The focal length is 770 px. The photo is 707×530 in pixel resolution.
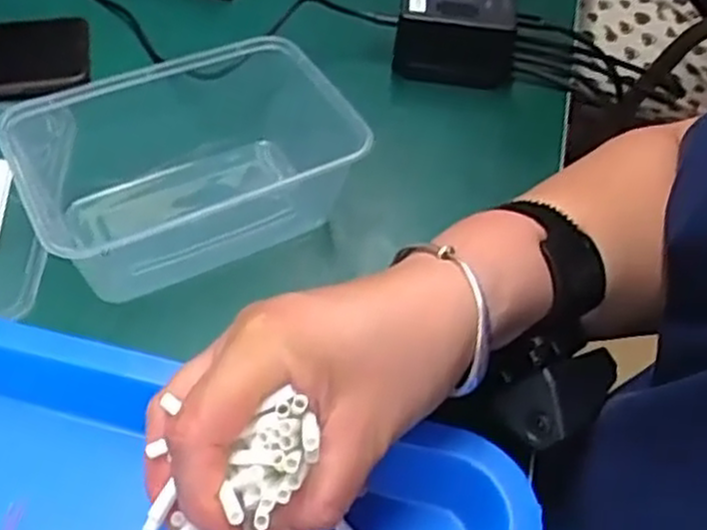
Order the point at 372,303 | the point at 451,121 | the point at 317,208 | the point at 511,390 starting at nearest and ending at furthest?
the point at 372,303, the point at 511,390, the point at 317,208, the point at 451,121

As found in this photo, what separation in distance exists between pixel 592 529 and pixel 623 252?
127 mm

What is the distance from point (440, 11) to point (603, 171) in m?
0.17

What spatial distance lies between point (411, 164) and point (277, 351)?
247 mm

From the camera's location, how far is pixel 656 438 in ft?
0.98

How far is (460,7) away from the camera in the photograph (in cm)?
51.0

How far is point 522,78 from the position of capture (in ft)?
1.77

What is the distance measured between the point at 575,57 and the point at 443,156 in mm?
147

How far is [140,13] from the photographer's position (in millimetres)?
555

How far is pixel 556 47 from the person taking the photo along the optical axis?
55.3 centimetres

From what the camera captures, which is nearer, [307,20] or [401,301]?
[401,301]

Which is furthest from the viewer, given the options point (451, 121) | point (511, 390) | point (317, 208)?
point (451, 121)

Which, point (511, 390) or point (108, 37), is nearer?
point (511, 390)

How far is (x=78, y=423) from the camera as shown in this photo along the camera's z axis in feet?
1.14

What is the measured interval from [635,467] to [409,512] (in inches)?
3.65

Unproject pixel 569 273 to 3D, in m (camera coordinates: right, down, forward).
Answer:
(0.094, 0.004, 0.340)

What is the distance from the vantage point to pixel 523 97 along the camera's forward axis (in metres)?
0.53

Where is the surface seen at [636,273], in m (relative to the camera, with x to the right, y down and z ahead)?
(0.132, 0.004, 0.367)

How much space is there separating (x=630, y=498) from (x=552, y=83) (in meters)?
0.32

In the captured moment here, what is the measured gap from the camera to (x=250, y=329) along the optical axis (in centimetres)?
26.7

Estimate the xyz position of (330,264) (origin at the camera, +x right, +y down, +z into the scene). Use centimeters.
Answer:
(-1.3, -0.1, 43.3)

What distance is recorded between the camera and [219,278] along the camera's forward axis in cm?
42.0

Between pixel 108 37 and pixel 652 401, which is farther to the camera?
pixel 108 37
